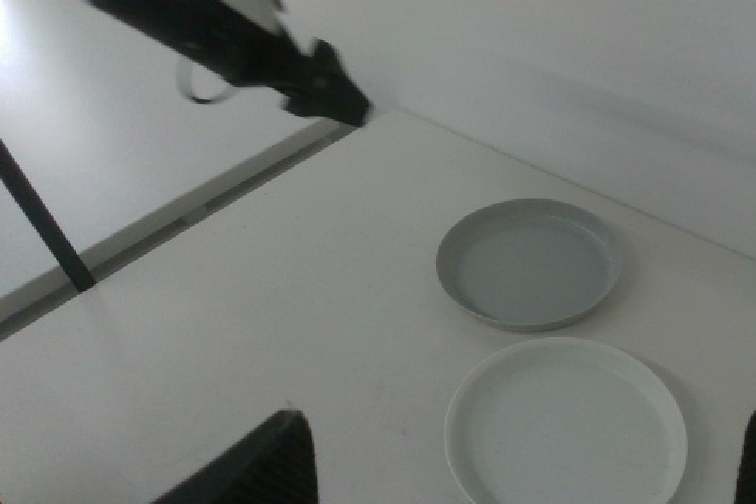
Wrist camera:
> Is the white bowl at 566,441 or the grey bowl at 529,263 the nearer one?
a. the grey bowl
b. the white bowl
b
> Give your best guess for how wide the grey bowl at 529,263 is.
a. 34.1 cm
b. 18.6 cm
b
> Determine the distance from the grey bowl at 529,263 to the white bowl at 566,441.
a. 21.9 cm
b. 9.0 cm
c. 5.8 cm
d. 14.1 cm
a
